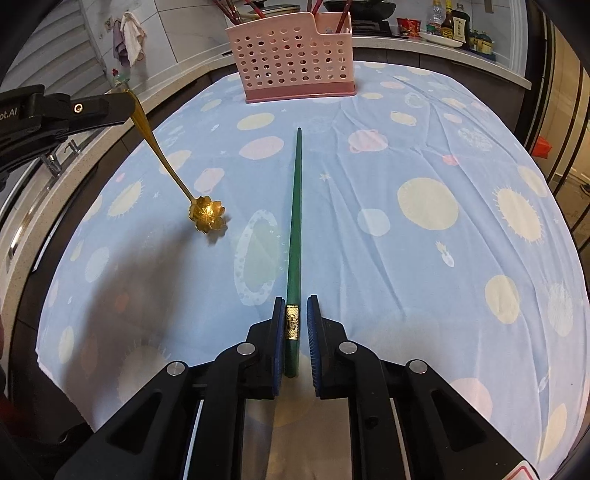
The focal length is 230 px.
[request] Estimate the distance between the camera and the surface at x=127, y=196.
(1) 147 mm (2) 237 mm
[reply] (2)
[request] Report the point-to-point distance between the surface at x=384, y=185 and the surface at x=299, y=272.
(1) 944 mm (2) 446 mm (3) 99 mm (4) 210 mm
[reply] (3)
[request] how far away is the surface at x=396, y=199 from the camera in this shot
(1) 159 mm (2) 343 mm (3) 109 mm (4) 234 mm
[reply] (1)
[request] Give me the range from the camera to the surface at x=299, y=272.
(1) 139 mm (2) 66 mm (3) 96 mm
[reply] (1)
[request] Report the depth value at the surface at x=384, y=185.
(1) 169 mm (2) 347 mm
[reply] (1)
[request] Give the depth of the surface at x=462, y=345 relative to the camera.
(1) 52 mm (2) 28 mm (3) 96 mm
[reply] (3)
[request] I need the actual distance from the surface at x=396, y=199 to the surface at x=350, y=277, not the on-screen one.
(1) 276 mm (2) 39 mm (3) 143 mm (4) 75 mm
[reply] (4)
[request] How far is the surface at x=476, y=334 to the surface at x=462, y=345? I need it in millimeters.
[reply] 12 mm
